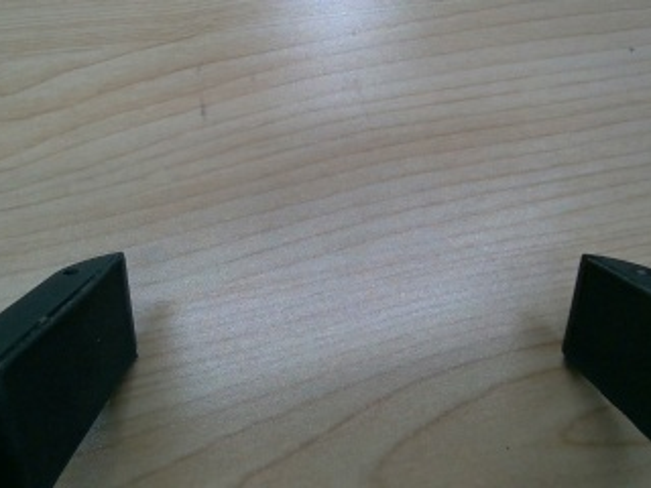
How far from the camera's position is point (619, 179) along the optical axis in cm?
12.3

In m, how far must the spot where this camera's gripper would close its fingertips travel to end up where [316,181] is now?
0.026

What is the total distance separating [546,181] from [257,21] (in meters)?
0.104

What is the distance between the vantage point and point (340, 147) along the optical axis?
125 millimetres

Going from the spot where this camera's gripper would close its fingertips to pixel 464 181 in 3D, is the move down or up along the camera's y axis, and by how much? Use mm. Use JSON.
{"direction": "up", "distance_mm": 24}

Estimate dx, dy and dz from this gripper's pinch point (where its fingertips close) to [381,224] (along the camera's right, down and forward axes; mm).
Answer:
(9, -13, 1)

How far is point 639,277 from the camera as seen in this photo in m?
0.076

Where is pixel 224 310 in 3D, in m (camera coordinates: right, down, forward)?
(-0.024, 0.016, 0.104)

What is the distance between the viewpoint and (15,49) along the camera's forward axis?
139 millimetres

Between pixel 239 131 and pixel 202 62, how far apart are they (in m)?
0.031

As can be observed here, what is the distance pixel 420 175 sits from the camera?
12.2 centimetres

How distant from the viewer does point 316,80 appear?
0.448 feet

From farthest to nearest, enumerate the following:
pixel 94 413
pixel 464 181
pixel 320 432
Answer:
1. pixel 464 181
2. pixel 320 432
3. pixel 94 413

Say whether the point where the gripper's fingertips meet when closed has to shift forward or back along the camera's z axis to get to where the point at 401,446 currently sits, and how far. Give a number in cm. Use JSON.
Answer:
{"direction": "back", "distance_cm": 2.1}

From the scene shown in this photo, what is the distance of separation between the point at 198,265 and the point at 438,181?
0.221ft

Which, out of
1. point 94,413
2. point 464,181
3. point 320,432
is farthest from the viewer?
point 464,181

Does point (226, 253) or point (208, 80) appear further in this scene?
point (208, 80)

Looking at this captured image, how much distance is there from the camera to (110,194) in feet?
0.383

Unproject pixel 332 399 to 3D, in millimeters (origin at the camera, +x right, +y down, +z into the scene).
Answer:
(1, 34, 96)

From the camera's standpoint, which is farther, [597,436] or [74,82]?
[74,82]

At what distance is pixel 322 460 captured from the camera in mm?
91

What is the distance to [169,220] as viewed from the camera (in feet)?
0.374

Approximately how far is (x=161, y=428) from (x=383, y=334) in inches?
2.07

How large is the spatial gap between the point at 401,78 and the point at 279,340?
8.9cm

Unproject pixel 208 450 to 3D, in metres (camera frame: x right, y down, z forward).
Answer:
(-0.024, 0.043, 0.091)

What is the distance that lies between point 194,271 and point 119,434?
0.128 feet
